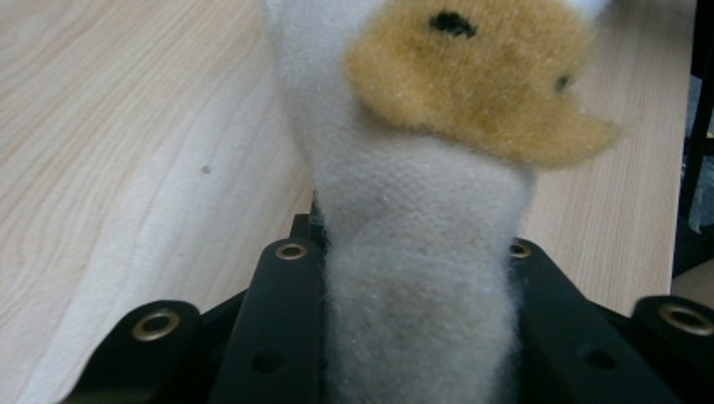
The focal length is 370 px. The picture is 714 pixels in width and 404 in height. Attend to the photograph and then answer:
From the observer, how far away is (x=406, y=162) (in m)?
0.07

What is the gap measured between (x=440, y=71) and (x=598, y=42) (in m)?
0.26

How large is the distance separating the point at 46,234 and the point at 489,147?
175 millimetres

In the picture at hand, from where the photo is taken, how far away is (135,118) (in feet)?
0.57

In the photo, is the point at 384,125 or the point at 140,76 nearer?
the point at 384,125

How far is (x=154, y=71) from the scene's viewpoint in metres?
0.19

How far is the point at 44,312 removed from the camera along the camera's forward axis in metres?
0.14

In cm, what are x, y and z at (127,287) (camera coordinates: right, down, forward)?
(-9.3, 3.4, 14.7)

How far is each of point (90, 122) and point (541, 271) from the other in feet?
0.65

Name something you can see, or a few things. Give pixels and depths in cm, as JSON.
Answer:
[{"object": "plush toy", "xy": [421, 278], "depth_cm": 6.3}]

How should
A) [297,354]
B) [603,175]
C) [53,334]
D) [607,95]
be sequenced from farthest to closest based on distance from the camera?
[607,95] > [603,175] > [53,334] > [297,354]

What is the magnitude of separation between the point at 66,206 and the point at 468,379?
17.3cm

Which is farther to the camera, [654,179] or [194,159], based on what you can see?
[654,179]

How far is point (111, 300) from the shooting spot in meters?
0.14

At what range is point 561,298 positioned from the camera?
0.220 feet

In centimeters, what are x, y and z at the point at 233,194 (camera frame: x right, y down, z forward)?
(-5.7, -0.4, 16.9)

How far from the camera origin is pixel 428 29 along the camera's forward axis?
0.06 m

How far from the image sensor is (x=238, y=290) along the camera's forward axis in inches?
6.05
